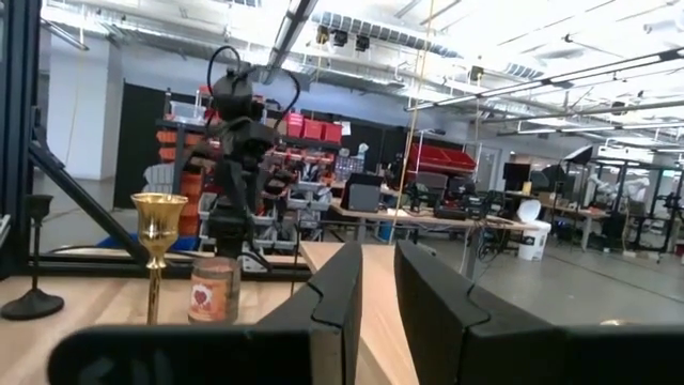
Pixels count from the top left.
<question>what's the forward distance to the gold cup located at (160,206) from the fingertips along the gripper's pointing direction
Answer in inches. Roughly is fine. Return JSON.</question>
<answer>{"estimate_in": 4}</answer>
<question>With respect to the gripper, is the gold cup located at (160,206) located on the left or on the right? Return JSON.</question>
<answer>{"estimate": "left"}</answer>
